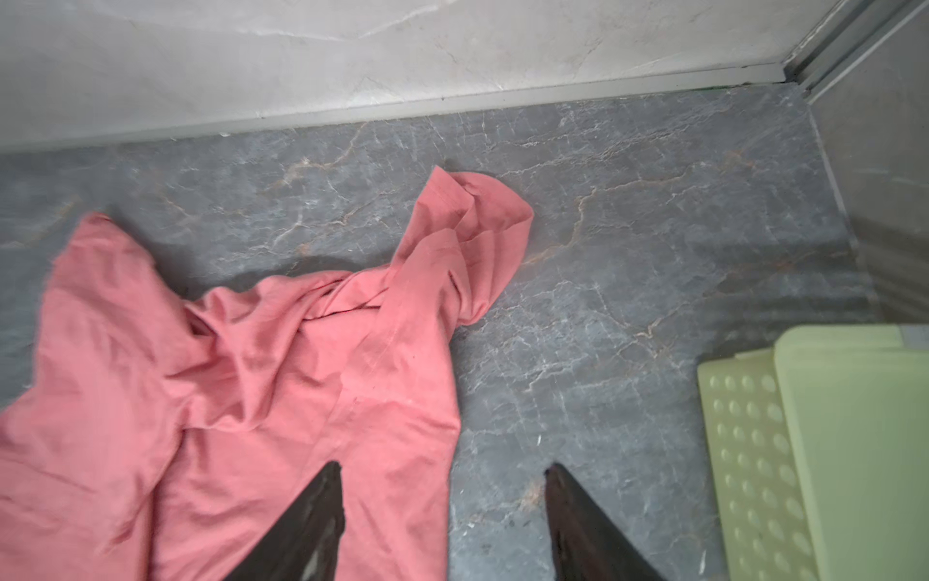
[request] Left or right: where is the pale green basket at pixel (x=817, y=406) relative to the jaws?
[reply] right
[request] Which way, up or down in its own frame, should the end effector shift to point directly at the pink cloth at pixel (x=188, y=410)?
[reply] down
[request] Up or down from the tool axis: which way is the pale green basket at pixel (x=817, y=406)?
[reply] down
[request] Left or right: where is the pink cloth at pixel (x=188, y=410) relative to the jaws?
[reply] left
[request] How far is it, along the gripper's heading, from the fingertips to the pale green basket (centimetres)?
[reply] approx. 11 centimetres
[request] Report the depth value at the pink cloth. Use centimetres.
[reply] approx. 29 centimetres
